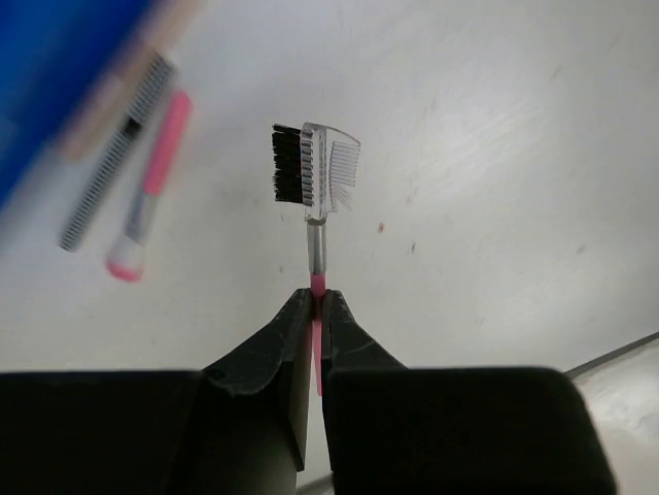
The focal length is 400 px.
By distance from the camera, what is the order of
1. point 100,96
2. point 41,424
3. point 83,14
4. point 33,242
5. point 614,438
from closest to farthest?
point 41,424, point 83,14, point 100,96, point 33,242, point 614,438

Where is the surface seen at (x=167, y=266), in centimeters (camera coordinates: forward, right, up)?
(25.1, -10.3, -0.8)

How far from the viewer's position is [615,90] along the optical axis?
215 millimetres

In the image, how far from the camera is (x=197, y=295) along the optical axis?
10.37 inches

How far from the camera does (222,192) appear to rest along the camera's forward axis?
22.8cm

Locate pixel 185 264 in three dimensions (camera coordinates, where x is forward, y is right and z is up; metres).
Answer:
(0.251, -0.091, -0.007)

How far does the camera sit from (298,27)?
0.19 metres

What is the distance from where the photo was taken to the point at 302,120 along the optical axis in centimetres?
21.1

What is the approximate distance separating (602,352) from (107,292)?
14.72 inches

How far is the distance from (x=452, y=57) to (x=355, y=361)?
17.8cm

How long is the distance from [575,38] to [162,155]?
8.64 inches

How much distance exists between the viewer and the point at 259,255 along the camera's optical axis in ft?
0.82

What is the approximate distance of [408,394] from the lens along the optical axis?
3.2 cm

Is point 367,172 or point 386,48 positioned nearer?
point 386,48

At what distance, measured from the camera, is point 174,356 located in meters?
0.29

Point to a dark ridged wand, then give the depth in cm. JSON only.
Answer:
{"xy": [100, 183], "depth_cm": 22.0}

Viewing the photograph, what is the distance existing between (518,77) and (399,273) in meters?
0.13

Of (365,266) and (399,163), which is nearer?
(399,163)
